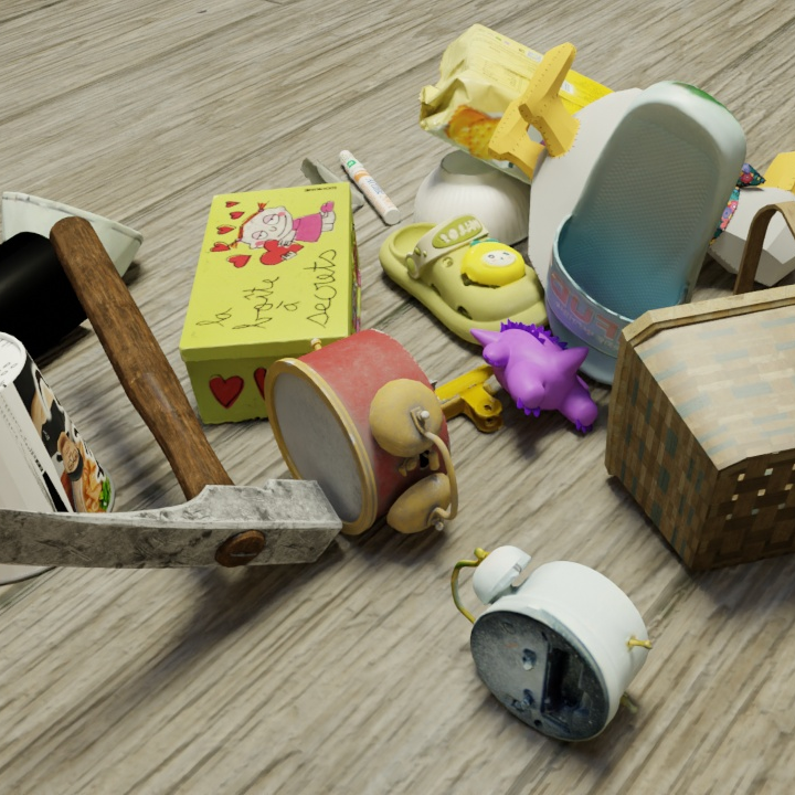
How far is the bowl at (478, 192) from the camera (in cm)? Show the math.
Edge pixels: (418, 189), (528, 217)
True size: about 10.4 cm
Apparent size = sqrt((528 - 418)^2 + (217 - 189)^2) = 114 px
Focal length: about 1010 px
Distance from the camera = focal length * true size / apparent size = 1010 * 10.4 / 114 = 92.1 cm
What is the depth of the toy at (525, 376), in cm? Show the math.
Edge pixels: (470, 330), (591, 427)
True size: about 10.9 cm
Apparent size = sqrt((591 - 470)^2 + (427 - 330)^2) = 155 px
Distance from the camera = focal length * true size / apparent size = 1010 * 10.9 / 155 = 71.0 cm
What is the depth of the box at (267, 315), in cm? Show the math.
Edge pixels: (262, 189), (262, 419)
True size: about 18.0 cm
Apparent size = 419 - 189 = 230 px
Distance from the camera = focal length * true size / apparent size = 1010 * 18.0 / 230 = 79.0 cm
